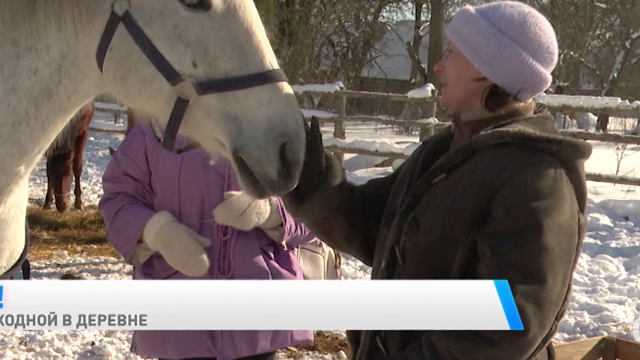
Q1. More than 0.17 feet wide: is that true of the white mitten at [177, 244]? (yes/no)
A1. yes

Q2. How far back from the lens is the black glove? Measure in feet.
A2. 4.9 feet

